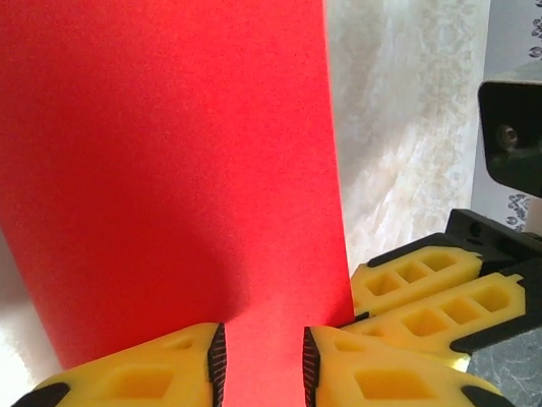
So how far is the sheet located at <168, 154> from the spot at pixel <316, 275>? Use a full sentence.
The 3D distance between the sheet located at <168, 154> and the spot at pixel <316, 275> comes to 5.2 centimeters.
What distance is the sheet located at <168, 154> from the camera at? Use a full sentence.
The camera sees the sheet located at <168, 154> at a depth of 8.6 centimeters.
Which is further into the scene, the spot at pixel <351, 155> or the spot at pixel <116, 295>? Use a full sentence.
Of the spot at pixel <351, 155> and the spot at pixel <116, 295>, the camera is farther from the spot at pixel <351, 155>.
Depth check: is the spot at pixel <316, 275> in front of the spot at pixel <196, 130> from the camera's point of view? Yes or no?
no
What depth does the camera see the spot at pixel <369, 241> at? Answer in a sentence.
The camera's distance to the spot at pixel <369, 241> comes out to 27.3 centimeters.
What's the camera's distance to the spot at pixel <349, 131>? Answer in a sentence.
The camera's distance to the spot at pixel <349, 131> comes out to 22.4 centimeters.
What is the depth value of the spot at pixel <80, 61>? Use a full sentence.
The spot at pixel <80, 61> lies at roughly 7.5 centimeters from the camera.
